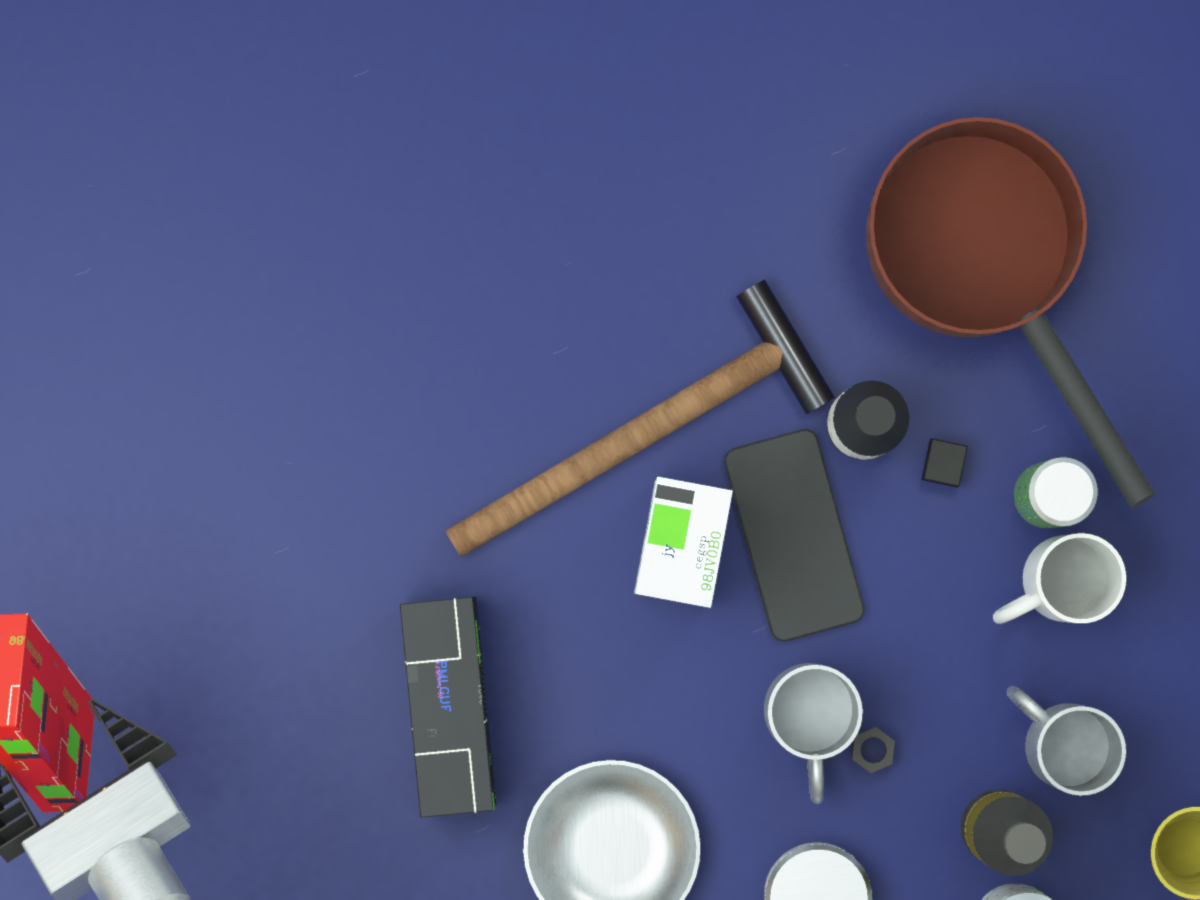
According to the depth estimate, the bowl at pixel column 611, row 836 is 3.53 m from the camera.
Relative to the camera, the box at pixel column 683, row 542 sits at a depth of 3.38 m.
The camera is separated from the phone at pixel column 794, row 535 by 3.53 m.
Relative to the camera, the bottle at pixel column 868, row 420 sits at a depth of 3.38 m.
